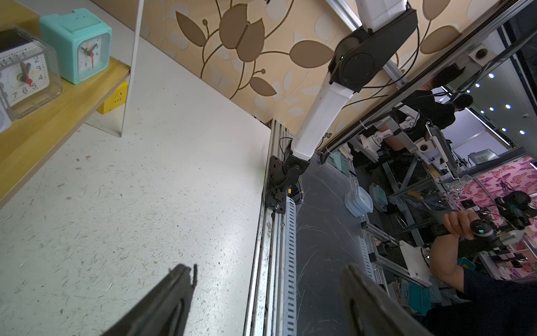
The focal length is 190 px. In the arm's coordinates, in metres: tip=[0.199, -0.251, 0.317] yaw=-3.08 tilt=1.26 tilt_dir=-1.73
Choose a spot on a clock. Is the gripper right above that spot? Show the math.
Clock: pixel (77, 33)
Going straight down, the gripper lands at: (155, 319)
Offset right in the picture ≈ -0.192 m
Offset up in the picture ≈ 0.206 m
Picture right, in the arm's axes = (cos(yaw), sin(yaw)) = (cos(-3.08), sin(-3.08)) = (-0.998, -0.062)
Picture up, in the arm's axes = (-sin(yaw), cos(yaw)) = (0.062, -0.998)
Move = offset right × picture right + offset up × picture up = -0.192 × (-0.998, -0.062) + 0.206 × (0.062, -0.998) = (0.204, -0.194) m
Target = tip + move = (0.199, -0.251) + (0.204, -0.194) = (0.403, -0.445) m
Distance to move = √(0.204² + (-0.194)²) = 0.282 m
Lined up (within 0.02 m)? 0.282 ≥ 0.02, so no
